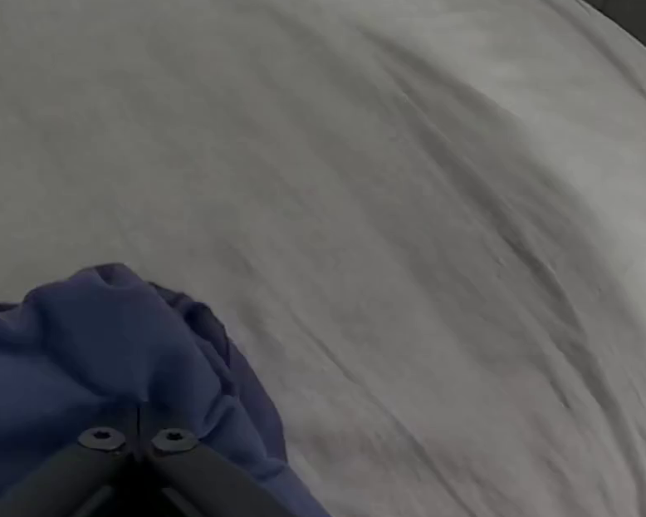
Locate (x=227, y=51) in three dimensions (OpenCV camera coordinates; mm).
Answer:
(-47, -112, 238)

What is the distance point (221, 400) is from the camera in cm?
12.2

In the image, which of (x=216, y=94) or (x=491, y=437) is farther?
(x=216, y=94)

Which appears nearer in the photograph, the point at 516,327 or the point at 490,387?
the point at 490,387

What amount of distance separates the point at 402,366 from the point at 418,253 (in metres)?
0.052

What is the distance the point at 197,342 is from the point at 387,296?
0.077 m

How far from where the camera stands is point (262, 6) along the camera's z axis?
0.936ft

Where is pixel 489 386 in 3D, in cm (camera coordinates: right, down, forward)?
(6.4, 4.7, 17.1)

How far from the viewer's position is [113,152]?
16.7 cm

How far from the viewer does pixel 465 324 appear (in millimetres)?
184

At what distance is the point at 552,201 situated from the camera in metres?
0.260

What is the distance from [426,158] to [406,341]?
10.7cm

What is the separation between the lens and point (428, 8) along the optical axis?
1.263 feet

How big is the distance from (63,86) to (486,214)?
0.208 metres

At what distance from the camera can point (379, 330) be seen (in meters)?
0.167

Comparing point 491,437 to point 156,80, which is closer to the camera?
point 491,437

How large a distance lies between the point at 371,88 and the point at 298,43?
5.3 cm

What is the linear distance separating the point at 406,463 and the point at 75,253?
0.412ft

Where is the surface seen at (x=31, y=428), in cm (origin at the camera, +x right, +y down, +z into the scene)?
(-7.0, 4.6, 10.0)

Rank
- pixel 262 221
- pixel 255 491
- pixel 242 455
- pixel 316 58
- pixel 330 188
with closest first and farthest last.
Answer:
pixel 255 491 < pixel 242 455 < pixel 262 221 < pixel 330 188 < pixel 316 58

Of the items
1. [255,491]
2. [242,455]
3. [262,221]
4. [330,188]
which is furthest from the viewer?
[330,188]

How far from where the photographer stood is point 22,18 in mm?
197

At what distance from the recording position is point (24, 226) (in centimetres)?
13.4
